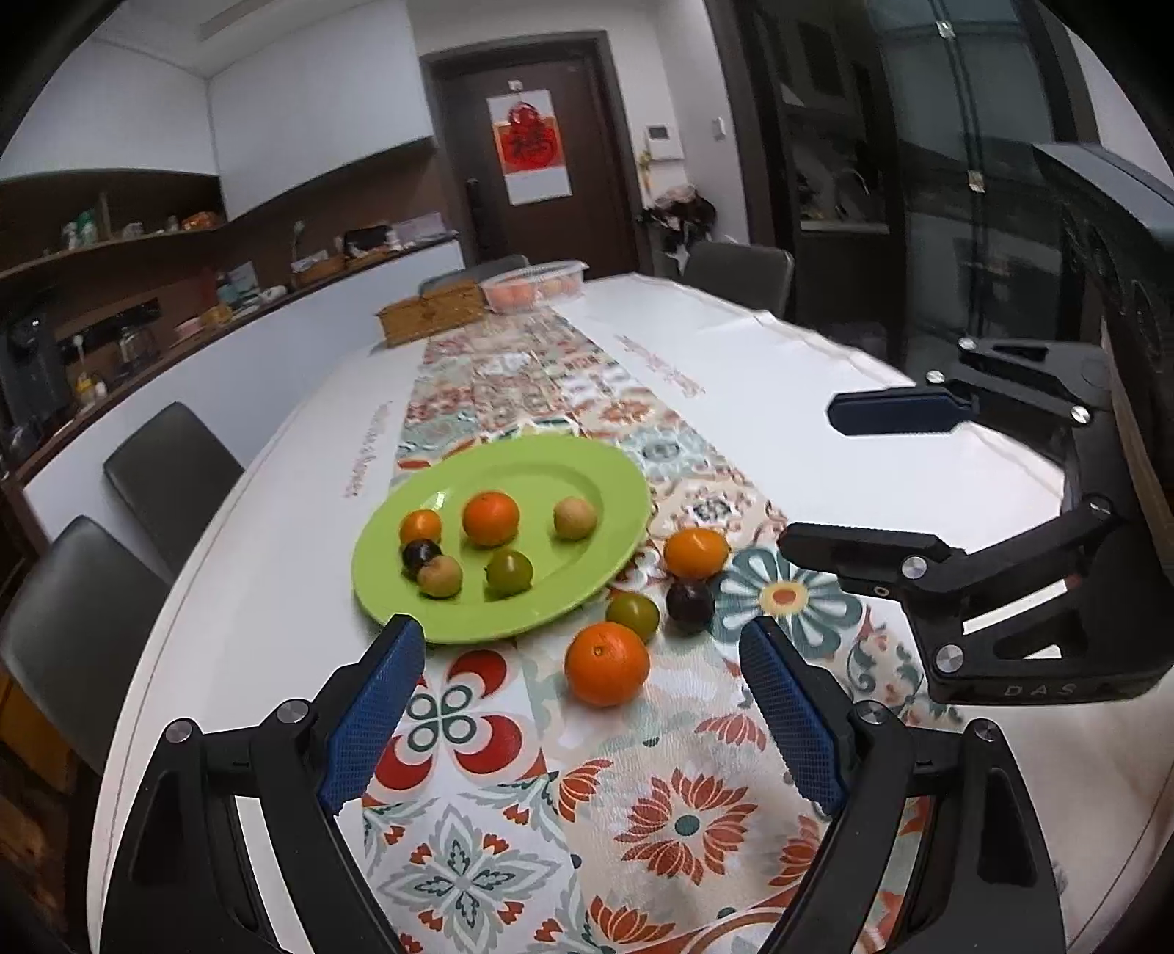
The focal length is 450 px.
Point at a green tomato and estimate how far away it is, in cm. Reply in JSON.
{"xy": [633, 610], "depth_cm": 22.1}
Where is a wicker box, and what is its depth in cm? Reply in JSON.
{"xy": [454, 306], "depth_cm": 96.3}
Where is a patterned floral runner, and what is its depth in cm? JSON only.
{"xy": [527, 820], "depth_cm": 15.9}
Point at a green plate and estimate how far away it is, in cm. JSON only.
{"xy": [544, 468], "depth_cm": 36.8}
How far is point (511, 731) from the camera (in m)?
0.198
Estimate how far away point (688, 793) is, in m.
0.158
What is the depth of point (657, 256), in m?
2.118
